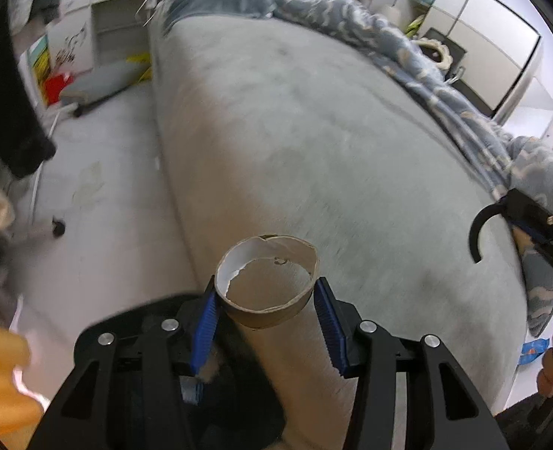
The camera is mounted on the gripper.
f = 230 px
Is the spot at pixel (x=98, y=84) at less than 0.5 metres from the camera?
no

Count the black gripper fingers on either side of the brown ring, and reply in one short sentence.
There are two black gripper fingers on either side of the brown ring.

How far away does the spot at pixel (x=375, y=320) sit from the point where this was shot?
0.129 metres

How far are the spot at pixel (x=195, y=34) and the short brown cardboard tube at pixel (x=266, y=313) from each other?
0.574 metres

Is it more than 0.2 metres from the camera to the short brown cardboard tube at pixel (x=266, y=313)?
no

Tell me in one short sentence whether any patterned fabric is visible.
Yes, there is patterned fabric in view.

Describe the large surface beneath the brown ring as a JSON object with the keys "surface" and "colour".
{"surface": "tabletop", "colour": "light grey"}

